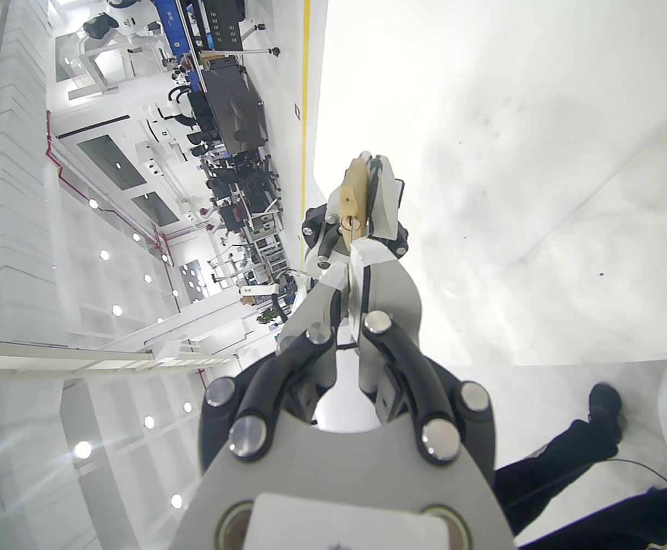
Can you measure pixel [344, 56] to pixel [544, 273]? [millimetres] 414 millimetres
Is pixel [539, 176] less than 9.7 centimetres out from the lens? No
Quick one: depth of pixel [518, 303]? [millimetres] 313 millimetres
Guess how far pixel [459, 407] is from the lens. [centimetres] 6.9 centimetres
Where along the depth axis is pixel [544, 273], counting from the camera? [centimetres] 26.5 centimetres
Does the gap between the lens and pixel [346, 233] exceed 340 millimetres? No
